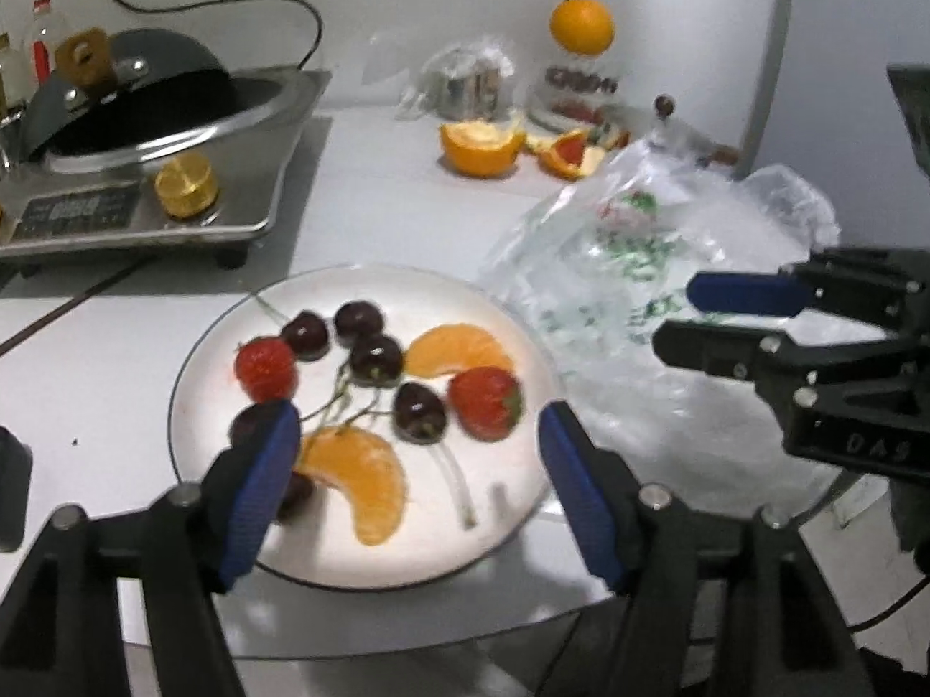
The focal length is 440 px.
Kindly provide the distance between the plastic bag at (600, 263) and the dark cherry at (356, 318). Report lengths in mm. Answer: 209
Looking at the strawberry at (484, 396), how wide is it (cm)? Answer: 3.1
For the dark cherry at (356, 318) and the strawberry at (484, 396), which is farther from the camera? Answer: dark cherry
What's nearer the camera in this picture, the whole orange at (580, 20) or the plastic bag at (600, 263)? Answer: plastic bag
